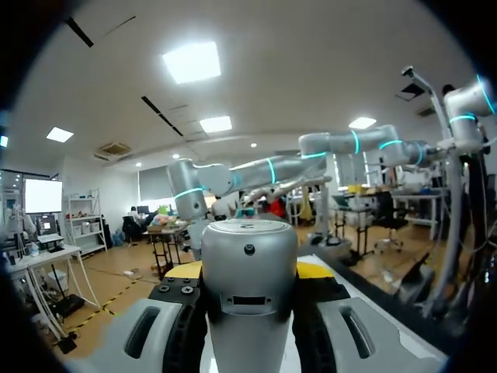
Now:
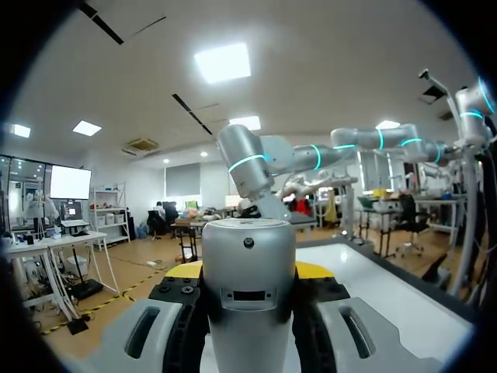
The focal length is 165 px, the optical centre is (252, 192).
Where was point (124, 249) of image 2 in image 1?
[102, 259]
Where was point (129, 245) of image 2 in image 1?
[106, 254]
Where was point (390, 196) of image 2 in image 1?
[366, 192]
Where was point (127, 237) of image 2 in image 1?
[104, 246]
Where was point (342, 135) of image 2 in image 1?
[311, 142]
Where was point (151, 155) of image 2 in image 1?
[124, 159]
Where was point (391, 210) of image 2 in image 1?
[368, 208]
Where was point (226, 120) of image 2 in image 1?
[196, 122]
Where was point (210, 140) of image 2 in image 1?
[181, 141]
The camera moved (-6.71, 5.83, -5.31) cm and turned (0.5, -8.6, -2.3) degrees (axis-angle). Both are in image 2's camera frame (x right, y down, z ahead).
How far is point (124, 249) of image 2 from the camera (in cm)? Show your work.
Match in image 1: (102, 259)
Lens distortion: too large to triangulate
Depth: about 279.8 cm
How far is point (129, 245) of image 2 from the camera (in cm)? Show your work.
Match in image 1: (106, 254)
Lens distortion: too large to triangulate
Depth: about 324.3 cm
